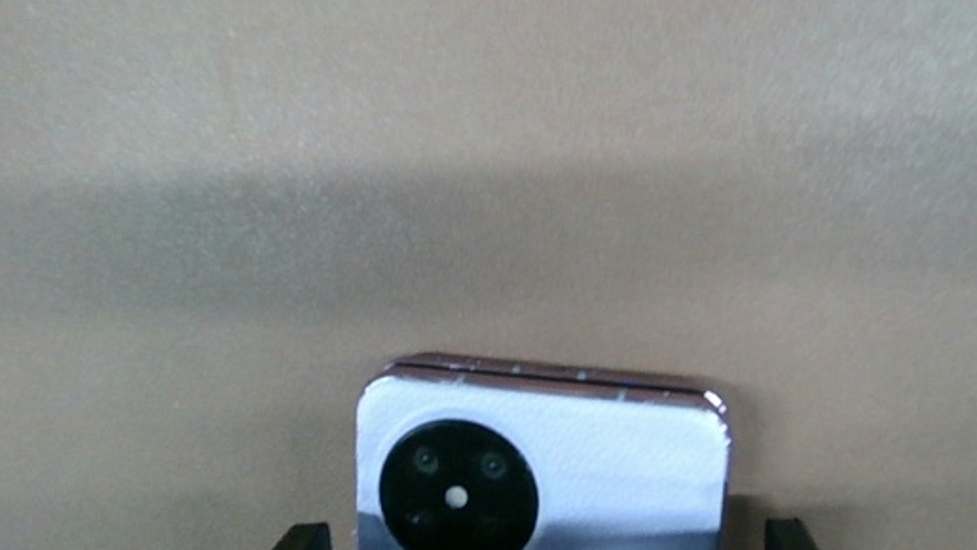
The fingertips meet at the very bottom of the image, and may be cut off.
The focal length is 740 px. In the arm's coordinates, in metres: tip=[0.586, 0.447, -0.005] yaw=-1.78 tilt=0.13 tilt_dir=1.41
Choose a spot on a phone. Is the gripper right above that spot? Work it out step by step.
Phone: at (543, 537)
Going straight down, the gripper lands at: (550, 533)
Offset right in the picture ≈ 0.004 m
Offset up in the picture ≈ 0.011 m
Picture right, in the arm's axes = (cos(yaw), sin(yaw)) = (cos(-1.78), sin(-1.78)) = (-0.208, -0.978)
Picture up, in the arm's axes = (-sin(yaw), cos(yaw)) = (0.978, -0.208)
Move = offset right × picture right + offset up × picture up = 0.004 × (-0.208, -0.978) + 0.011 × (0.978, -0.208) = (0.010, -0.006) m
Goal = tip + move = (0.586, 0.447) + (0.010, -0.006) = (0.596, 0.441) m
Distance to move = √(0.010² + (-0.006)²) = 0.012 m
Lined up (within 0.02 m)? 0.012 < 0.02, so yes
